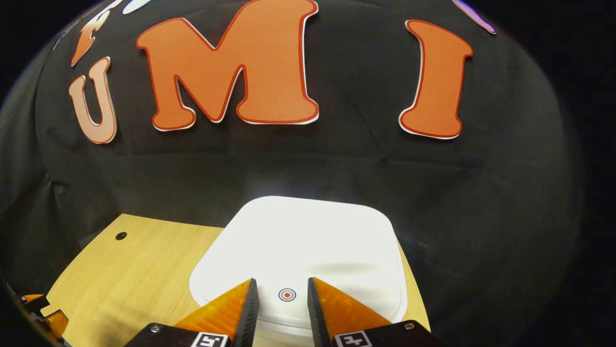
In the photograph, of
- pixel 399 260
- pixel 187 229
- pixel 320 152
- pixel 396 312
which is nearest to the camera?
pixel 396 312

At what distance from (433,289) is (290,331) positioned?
633mm

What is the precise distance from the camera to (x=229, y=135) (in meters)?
0.368

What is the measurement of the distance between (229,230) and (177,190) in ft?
1.169

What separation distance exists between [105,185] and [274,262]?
2.446ft

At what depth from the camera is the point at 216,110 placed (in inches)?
12.96

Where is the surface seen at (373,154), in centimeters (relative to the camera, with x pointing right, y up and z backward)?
(13.2, 4.6, -39.2)

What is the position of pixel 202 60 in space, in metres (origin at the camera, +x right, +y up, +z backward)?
(-0.169, 0.232, -0.265)

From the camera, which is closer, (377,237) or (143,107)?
(377,237)

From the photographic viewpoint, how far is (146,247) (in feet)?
1.438

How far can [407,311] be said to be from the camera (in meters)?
0.307

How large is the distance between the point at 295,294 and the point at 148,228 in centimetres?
66.9

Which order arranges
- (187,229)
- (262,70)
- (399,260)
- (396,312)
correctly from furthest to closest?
(187,229) > (262,70) > (399,260) > (396,312)

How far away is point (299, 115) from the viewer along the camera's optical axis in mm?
340

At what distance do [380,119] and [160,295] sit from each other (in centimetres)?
65.2

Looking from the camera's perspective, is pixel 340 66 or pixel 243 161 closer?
pixel 340 66

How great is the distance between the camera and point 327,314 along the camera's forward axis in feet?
0.288

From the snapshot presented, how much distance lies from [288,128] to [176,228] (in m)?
0.524

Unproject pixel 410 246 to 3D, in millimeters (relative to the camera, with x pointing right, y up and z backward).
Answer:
(332, -243, -539)

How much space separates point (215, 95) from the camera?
31.0 cm

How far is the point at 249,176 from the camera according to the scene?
43.3cm

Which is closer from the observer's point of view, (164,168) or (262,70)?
(262,70)

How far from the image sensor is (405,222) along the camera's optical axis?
508 millimetres
